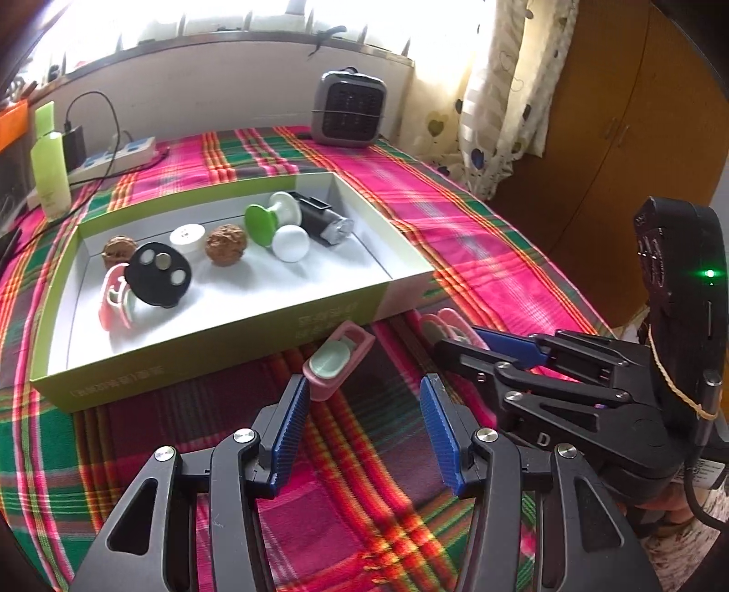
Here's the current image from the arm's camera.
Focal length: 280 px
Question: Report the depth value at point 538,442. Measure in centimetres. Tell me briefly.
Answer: Maybe 8.2 cm.

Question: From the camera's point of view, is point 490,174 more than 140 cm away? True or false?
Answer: False

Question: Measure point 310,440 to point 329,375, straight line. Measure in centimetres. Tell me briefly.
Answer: Estimated: 3.4 cm.

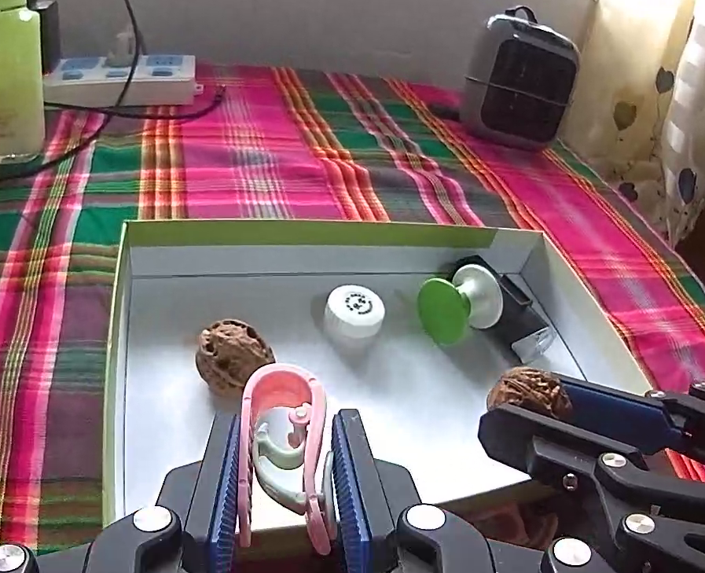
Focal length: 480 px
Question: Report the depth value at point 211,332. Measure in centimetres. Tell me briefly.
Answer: Maybe 18.2 cm.

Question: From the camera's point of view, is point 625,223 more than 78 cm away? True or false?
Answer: False

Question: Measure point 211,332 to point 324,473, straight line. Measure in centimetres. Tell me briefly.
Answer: Estimated: 8.7 cm.

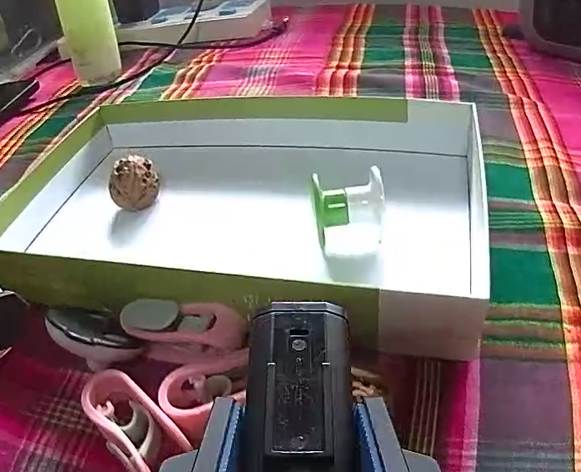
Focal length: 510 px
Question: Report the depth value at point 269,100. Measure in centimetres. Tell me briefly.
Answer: Maybe 29.4 cm.

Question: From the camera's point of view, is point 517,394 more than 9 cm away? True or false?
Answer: True

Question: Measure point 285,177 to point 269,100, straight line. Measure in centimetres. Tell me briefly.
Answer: Estimated: 4.8 cm.

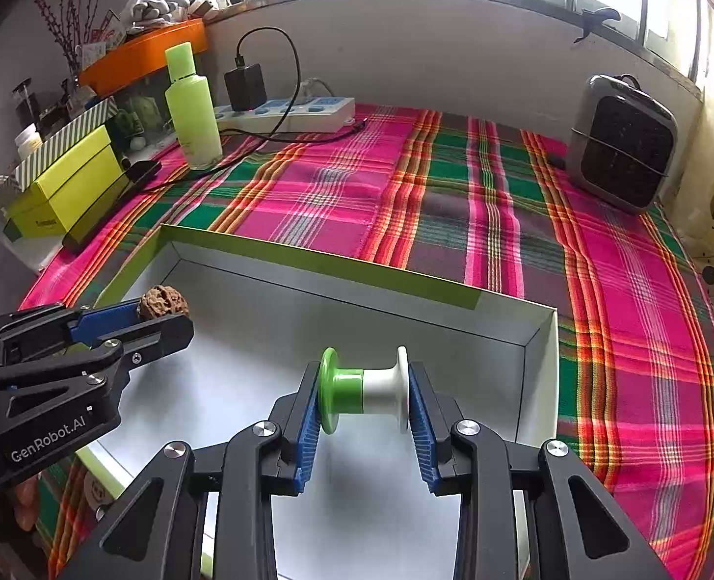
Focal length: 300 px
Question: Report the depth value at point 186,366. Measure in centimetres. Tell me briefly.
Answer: Maybe 14.6 cm.

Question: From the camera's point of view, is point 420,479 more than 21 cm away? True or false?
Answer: False

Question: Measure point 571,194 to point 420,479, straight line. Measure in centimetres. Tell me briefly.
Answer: Estimated: 28.9 cm.

